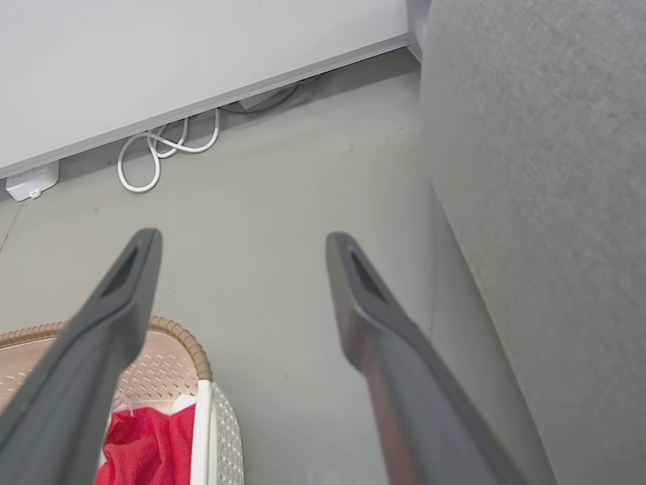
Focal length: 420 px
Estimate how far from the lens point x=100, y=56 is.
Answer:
The camera sees point x=100, y=56 at a depth of 0.535 metres.
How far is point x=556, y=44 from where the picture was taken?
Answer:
Point x=556, y=44 is at a depth of 0.188 metres.
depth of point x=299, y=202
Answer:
The range from the camera to point x=299, y=202 is 0.580 metres.
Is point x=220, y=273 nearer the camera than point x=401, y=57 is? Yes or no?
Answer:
Yes.
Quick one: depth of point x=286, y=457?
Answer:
From the lens, point x=286, y=457 is about 0.401 metres away.
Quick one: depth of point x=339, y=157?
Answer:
The range from the camera to point x=339, y=157 is 0.617 metres.
